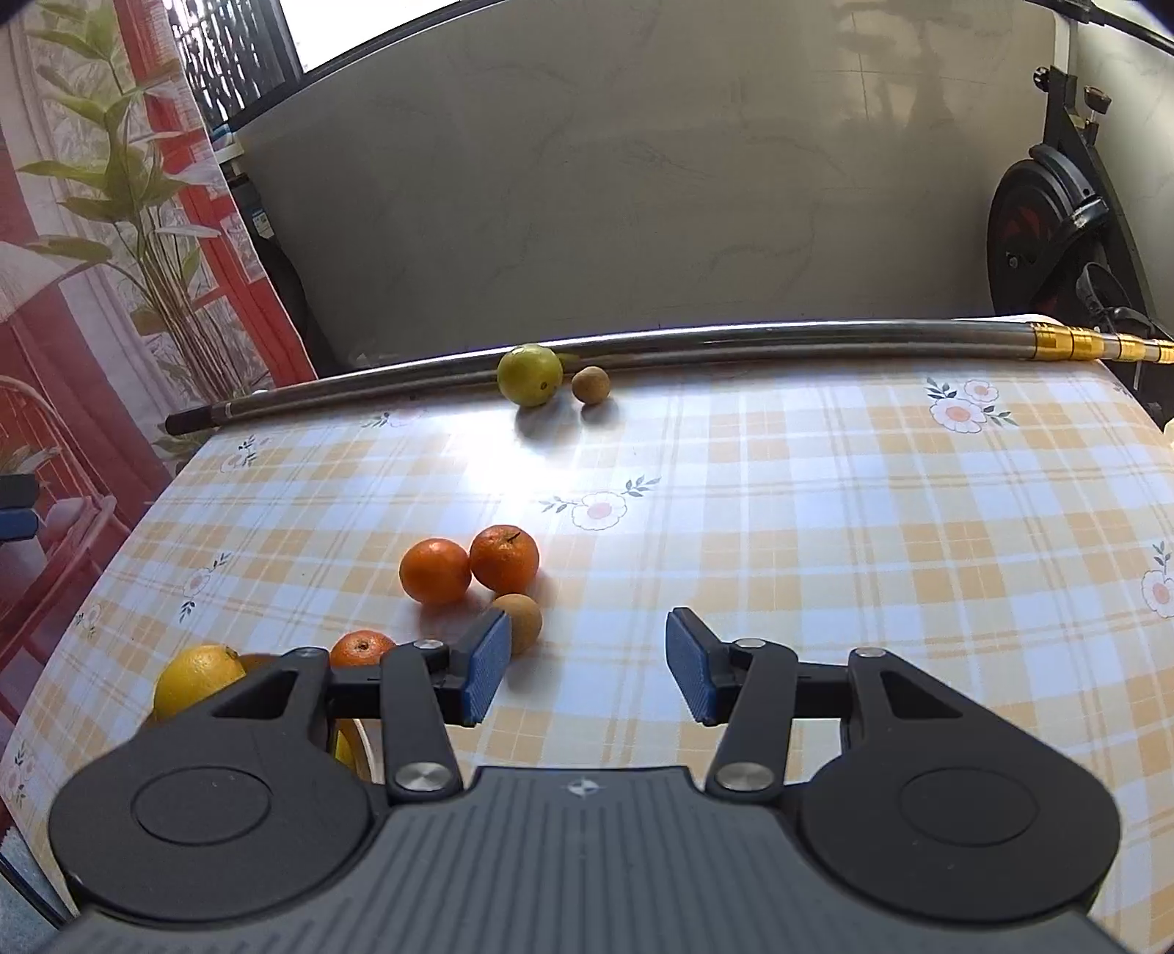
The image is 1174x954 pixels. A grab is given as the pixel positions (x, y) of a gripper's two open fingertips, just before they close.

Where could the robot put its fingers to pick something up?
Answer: [[564, 404], [622, 384]]

